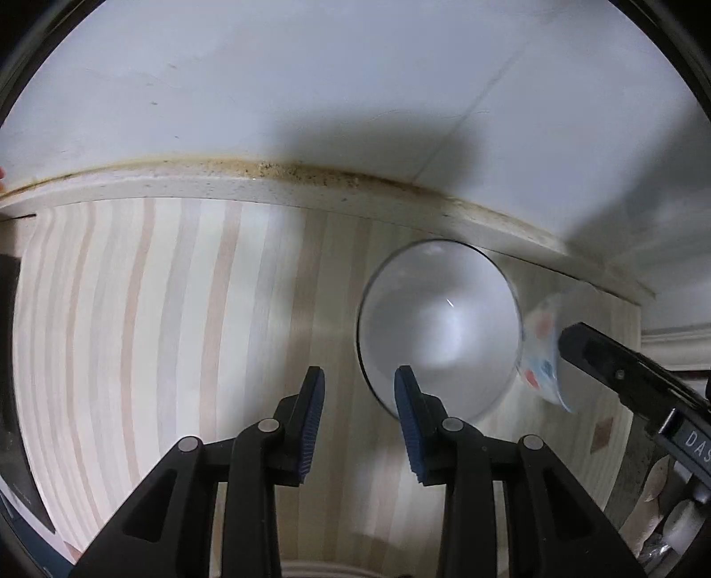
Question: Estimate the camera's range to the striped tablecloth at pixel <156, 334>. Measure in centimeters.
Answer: 17.4cm.

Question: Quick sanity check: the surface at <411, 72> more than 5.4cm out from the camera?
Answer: Yep.

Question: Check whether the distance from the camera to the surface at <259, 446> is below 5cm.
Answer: Nope.

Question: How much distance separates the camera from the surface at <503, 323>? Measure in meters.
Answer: 0.182m.

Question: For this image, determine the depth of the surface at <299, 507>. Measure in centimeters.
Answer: 17.9cm.

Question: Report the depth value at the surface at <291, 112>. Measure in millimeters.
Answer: 139mm.

